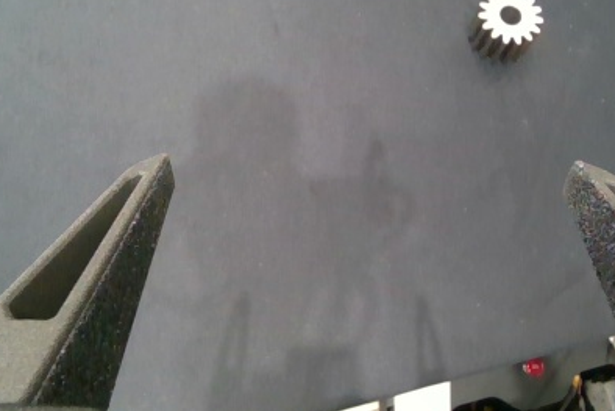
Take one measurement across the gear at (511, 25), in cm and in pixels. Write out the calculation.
Real size ~ 4.1 cm
Edge pixels: (478, 15), (539, 34)
Size in the image = sqrt((539 - 478)**2 + (34 - 15)**2) = 64 px
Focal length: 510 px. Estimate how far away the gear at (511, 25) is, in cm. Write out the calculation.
Distance = focal length * real size / size in the image = 510 * 4.1 / 64 = 32.7 cm
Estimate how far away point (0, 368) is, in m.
0.068
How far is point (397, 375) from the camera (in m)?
0.293
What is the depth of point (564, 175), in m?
0.328
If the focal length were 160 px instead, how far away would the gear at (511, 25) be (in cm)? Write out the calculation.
Distance = focal length * real size / size in the image = 160 * 4.1 / 64 = 10.2 cm
